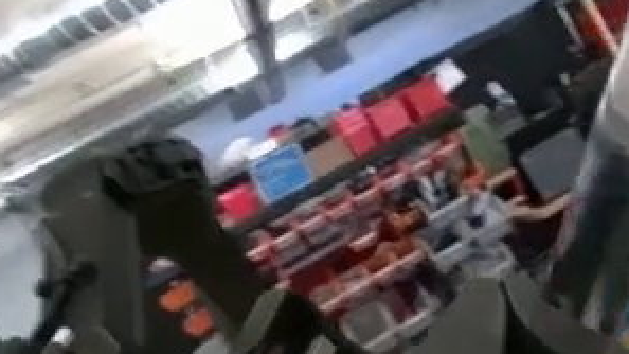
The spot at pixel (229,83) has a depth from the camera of 4475 millimeters.
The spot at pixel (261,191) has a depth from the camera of 2330 millimeters.
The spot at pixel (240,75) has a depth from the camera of 4480 millimeters.
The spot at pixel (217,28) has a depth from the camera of 4330 millimeters.
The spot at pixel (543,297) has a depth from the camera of 94 millimeters.
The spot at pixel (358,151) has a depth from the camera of 2321 millimeters.
